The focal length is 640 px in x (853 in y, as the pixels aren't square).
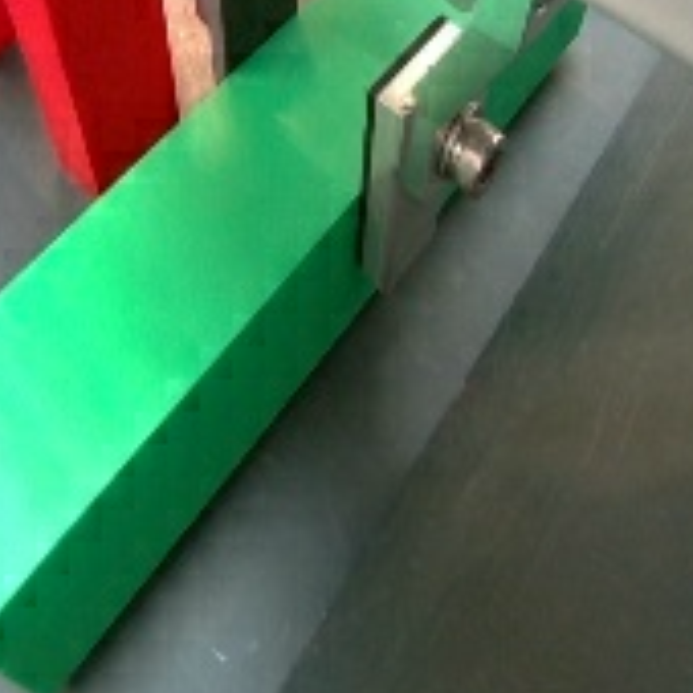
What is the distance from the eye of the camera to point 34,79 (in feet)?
0.51

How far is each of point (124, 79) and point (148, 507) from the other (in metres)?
0.08

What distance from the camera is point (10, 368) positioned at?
0.12 m

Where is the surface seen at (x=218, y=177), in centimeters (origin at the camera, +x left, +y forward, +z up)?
(2.8, 13.6, 2.8)

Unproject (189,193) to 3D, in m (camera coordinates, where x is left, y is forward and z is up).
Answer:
(0.034, 0.134, 0.025)

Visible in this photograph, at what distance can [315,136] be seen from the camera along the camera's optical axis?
0.14 m

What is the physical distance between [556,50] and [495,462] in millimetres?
110

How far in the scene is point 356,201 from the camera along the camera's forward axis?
0.14 meters

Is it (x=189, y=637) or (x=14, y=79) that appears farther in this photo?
(x=14, y=79)

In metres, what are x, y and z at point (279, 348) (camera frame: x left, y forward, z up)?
(0.015, 0.137, 0.000)

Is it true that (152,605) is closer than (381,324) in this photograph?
Yes

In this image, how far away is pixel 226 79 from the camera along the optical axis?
148mm

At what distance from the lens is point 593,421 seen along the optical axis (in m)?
0.12

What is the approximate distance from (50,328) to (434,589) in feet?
0.27

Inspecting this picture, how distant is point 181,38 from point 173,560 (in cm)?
12.5

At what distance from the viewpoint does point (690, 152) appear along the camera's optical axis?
0.15 metres

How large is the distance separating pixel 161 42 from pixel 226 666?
0.373ft

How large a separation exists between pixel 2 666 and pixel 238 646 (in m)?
0.05

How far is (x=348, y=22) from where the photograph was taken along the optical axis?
158 millimetres

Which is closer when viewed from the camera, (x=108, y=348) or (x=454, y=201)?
(x=108, y=348)

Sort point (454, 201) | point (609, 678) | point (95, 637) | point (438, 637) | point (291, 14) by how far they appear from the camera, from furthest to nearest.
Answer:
point (454, 201) → point (291, 14) → point (95, 637) → point (438, 637) → point (609, 678)

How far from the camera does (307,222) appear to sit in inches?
5.22

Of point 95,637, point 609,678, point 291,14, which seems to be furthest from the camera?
point 291,14
